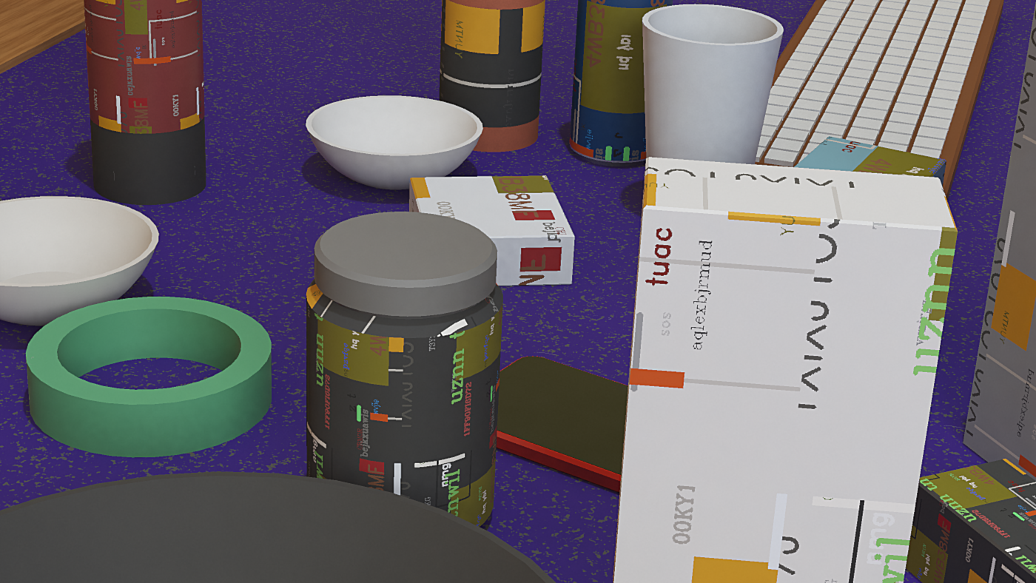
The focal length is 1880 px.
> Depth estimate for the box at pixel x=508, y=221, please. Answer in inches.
36.4 inches
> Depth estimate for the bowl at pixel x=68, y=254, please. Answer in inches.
35.7 inches
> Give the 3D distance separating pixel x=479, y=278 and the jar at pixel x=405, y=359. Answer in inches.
1.5 inches
